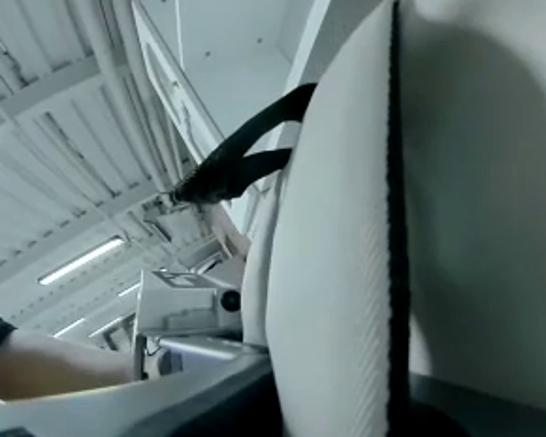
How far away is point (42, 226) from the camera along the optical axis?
9.133 ft

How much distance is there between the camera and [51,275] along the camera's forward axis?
9.870 feet

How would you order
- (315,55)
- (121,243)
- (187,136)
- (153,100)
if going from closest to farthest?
(315,55) < (187,136) < (153,100) < (121,243)

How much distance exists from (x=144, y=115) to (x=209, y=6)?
172.3cm

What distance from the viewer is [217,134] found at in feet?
1.758

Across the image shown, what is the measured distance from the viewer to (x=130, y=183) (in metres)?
3.226

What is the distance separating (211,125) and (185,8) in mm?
218

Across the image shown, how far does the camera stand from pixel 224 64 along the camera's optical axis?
58.1 cm

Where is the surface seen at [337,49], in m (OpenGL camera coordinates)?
(0.056, 0.153, -0.230)

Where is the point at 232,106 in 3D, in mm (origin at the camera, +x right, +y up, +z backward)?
(-85, 227, -559)

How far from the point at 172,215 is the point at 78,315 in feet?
9.060

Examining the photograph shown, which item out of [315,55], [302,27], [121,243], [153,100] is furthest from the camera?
[121,243]

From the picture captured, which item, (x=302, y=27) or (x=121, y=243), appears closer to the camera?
(x=302, y=27)

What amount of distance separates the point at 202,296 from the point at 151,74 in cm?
86.3

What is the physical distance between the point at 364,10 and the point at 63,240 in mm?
3822

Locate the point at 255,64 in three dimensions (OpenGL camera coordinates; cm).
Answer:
(-4.5, 34.4, -59.6)

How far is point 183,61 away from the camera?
536 mm

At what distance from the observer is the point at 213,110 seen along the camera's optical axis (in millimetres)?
550

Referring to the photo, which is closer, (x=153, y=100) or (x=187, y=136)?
(x=187, y=136)

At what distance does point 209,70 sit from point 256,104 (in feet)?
0.432

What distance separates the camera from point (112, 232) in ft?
11.440

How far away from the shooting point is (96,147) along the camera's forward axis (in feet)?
7.815

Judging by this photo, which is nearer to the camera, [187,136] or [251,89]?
[251,89]
